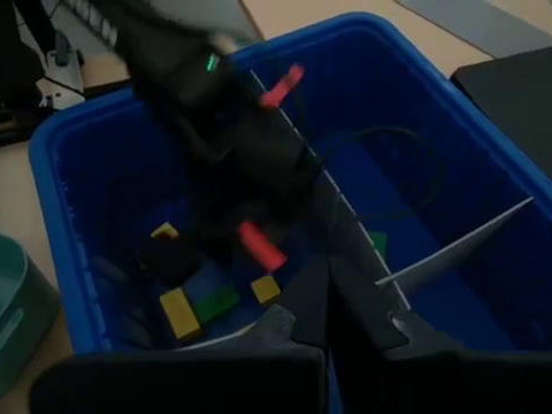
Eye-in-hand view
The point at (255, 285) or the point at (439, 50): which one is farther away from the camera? the point at (439, 50)
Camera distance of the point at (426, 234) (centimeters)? approximately 52.0 cm
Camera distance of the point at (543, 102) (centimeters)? approximately 65.2 cm
